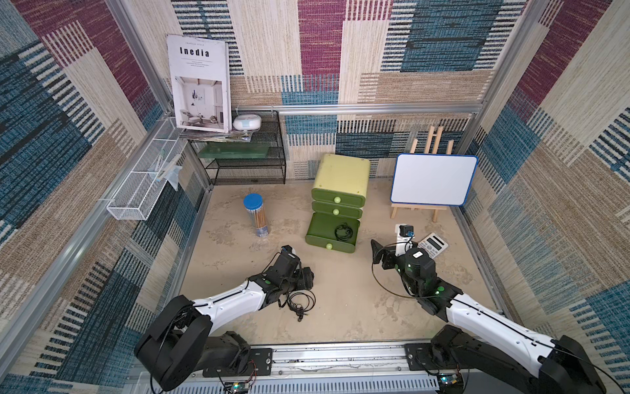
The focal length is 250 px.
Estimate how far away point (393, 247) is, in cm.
73.9
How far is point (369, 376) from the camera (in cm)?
73.2
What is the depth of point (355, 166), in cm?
96.4
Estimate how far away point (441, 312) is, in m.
0.588
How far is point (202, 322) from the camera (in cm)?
43.7
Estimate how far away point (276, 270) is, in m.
0.693
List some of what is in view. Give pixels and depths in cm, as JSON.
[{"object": "black earphones round coil", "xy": [343, 231], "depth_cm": 103.3}, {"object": "black earphones large loop", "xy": [336, 229], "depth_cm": 103.5}, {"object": "white calculator", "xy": [434, 246], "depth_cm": 98.3}, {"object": "small whiteboard on easel", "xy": [421, 181], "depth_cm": 99.6}, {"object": "blue-lid pencil canister", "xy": [253, 203], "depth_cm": 88.7}, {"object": "green sheet on shelf", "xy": [209, 151], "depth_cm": 102.2}]
